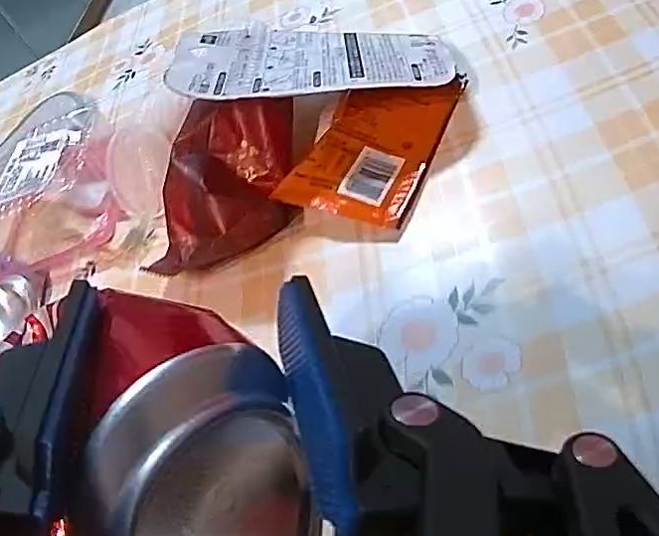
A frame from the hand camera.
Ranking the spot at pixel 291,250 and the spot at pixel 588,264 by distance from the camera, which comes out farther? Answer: spot at pixel 291,250
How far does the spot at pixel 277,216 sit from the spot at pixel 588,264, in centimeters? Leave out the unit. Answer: 17.2
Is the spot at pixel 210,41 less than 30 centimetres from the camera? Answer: nope
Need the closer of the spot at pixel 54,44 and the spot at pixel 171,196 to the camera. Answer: spot at pixel 171,196
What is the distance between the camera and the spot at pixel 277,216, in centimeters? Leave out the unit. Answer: 34.5
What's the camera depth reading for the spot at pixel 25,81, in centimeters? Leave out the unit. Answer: 65.3
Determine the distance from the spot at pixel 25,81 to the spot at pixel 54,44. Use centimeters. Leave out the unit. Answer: 117.4
